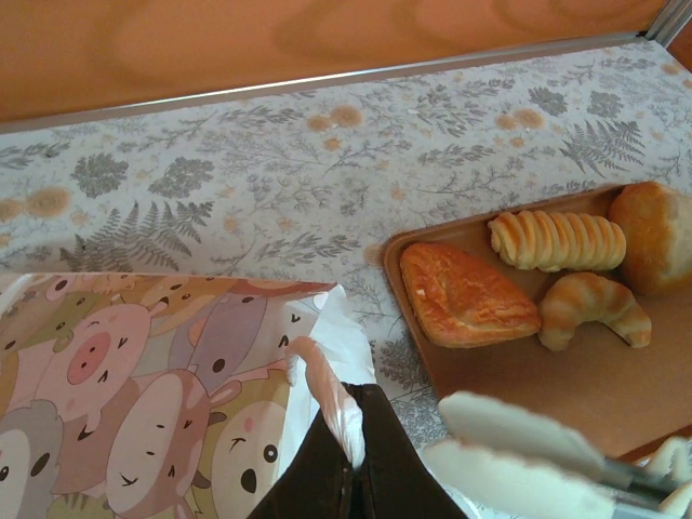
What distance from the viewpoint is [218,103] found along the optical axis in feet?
1.77

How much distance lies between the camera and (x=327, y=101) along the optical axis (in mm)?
564

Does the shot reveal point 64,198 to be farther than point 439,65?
No

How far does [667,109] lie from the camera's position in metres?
0.64

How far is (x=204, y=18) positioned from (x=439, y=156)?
0.33m

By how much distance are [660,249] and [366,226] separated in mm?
306

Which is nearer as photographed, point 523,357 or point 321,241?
point 523,357

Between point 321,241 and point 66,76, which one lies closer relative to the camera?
point 321,241

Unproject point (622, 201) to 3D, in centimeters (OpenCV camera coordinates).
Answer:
(32.0, -6.6, 48.4)

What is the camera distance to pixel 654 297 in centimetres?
45.6

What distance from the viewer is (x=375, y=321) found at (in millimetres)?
414

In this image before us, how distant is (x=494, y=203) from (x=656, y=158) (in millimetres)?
273

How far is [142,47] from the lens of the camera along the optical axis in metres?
0.49

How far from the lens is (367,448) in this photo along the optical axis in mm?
64

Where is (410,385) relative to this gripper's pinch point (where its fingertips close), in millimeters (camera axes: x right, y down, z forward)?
(57, 83, 290)

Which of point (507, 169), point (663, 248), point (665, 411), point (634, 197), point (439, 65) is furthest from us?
point (439, 65)

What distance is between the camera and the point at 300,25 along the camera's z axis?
21.32 inches

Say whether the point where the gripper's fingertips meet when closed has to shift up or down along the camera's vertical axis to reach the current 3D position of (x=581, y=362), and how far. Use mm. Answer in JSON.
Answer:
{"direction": "down", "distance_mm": 69}

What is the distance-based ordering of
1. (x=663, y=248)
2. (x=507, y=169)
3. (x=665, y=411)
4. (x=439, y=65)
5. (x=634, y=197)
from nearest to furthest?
(x=665, y=411)
(x=663, y=248)
(x=634, y=197)
(x=507, y=169)
(x=439, y=65)

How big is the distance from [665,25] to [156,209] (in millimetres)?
908

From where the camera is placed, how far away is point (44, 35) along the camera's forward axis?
0.45m

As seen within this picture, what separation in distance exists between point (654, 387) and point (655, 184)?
227 millimetres

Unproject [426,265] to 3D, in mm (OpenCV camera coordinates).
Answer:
(78, 7, 415)

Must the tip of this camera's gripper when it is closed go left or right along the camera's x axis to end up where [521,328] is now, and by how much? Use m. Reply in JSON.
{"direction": "right", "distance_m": 0.163}

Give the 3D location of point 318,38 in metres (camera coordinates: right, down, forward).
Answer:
(-0.038, -0.296, 0.564)

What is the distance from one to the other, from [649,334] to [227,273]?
0.42 meters

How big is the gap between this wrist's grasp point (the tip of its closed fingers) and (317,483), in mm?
41
